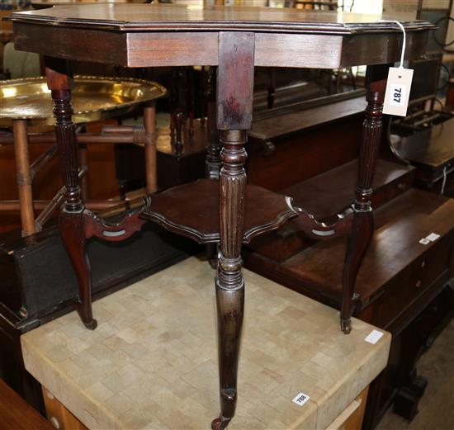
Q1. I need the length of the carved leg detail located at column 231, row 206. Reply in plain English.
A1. Along its longest axis, the carved leg detail located at column 231, row 206 measures 0.71 metres.

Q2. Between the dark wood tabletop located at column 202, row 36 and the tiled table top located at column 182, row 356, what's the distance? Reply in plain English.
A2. The dark wood tabletop located at column 202, row 36 and the tiled table top located at column 182, row 356 sit about 0.81 metres from each other.

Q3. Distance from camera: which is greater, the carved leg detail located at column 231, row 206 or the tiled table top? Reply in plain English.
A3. When the carved leg detail located at column 231, row 206 and the tiled table top are compared by camera distance, the farther is the tiled table top.

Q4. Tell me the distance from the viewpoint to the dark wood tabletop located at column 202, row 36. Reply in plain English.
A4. From the viewpoint of this photo, the dark wood tabletop located at column 202, row 36 is 1.44 metres away.

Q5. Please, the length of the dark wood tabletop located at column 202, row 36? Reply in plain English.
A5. The physical length of the dark wood tabletop located at column 202, row 36 comes to roughly 0.71 metres.

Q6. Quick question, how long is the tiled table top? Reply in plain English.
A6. The maximum extent of the tiled table top is roughly 0.83 metres.

